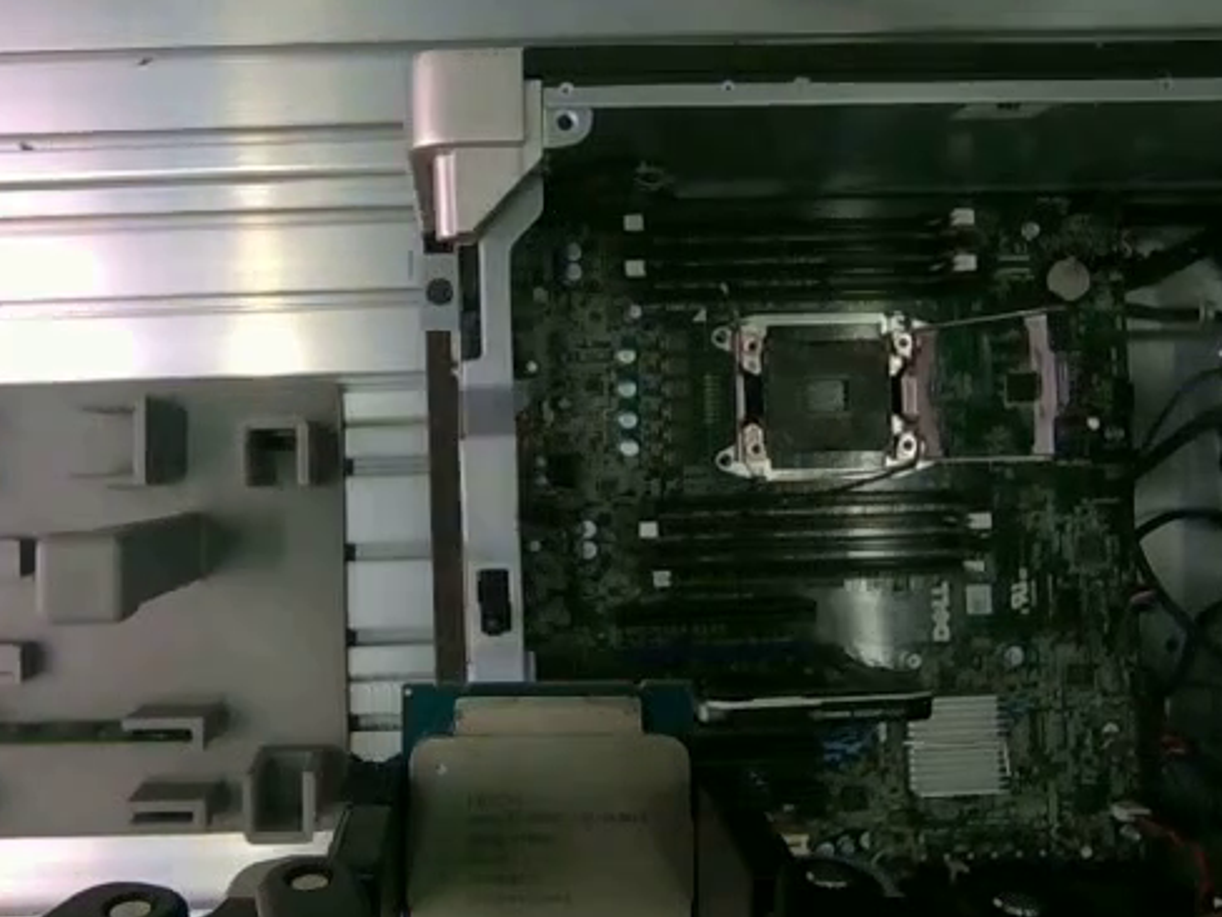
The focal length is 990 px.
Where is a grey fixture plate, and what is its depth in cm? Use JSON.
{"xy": [106, 612], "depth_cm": 31.7}
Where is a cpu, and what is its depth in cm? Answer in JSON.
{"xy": [542, 835], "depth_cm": 14.3}
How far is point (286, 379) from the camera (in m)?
0.463
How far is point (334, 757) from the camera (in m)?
0.453
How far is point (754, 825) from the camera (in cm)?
12.7
